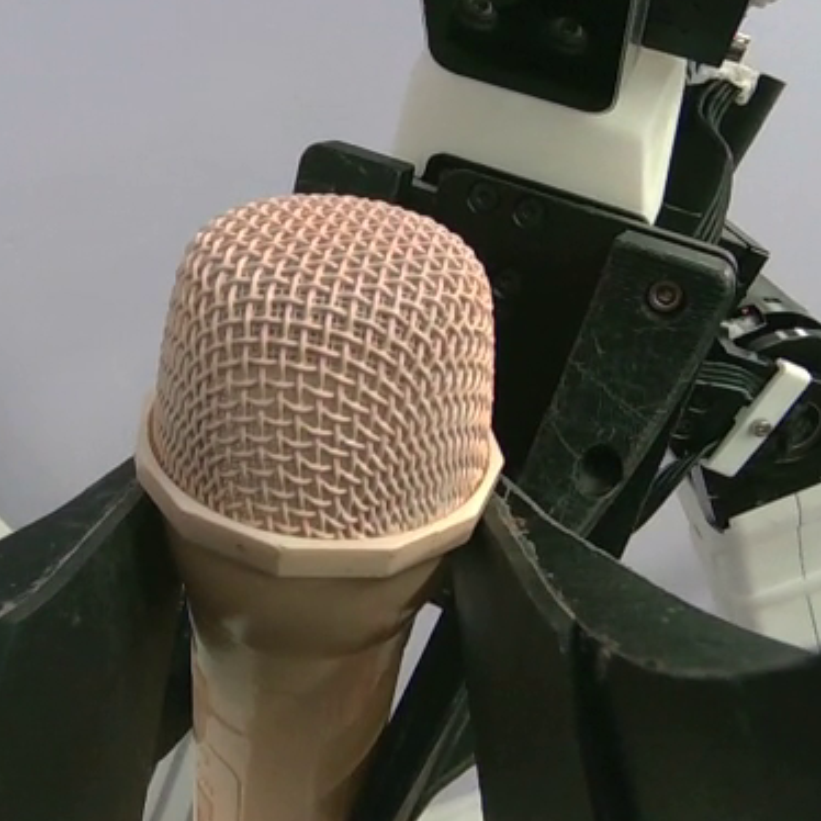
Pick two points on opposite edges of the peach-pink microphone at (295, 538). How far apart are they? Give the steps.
Actual size ≈ 3.8 cm
Edges: (170, 538), (466, 538)
Size in the image = 466 − 170 = 296 px
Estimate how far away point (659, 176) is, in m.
0.18
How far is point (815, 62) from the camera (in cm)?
64.1
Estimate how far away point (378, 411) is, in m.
0.10
